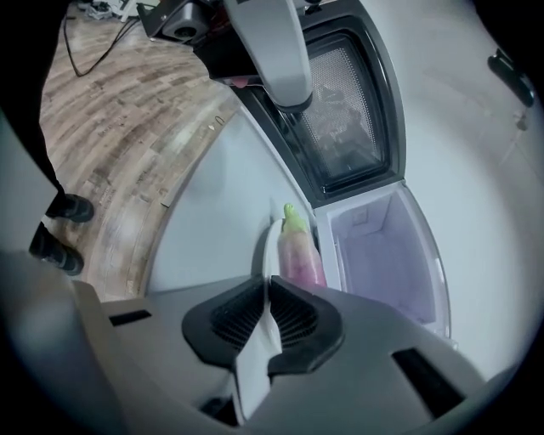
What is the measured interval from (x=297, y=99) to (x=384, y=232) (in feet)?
1.737

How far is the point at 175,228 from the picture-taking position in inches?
2.72

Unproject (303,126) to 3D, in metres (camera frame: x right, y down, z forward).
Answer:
(0.057, -0.151, 0.192)

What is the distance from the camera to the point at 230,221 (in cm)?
11.1

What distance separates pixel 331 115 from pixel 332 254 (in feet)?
0.884

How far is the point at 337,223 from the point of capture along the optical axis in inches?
13.79

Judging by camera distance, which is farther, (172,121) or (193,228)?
(172,121)

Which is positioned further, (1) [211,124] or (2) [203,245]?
(1) [211,124]

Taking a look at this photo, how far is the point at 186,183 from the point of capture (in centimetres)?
8.7

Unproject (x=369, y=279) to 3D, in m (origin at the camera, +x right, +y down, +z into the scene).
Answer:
(0.352, 0.234, 0.363)

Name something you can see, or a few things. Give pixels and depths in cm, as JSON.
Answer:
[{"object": "eggplant", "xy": [299, 251], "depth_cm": 13.2}]

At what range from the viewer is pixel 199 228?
0.083 m

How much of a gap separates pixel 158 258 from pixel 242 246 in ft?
0.229

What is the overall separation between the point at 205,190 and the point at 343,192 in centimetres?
28.4

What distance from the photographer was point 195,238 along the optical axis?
0.079m

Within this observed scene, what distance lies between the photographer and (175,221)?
7.0cm

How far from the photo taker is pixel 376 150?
19.4 centimetres

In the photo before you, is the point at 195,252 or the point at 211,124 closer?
the point at 195,252
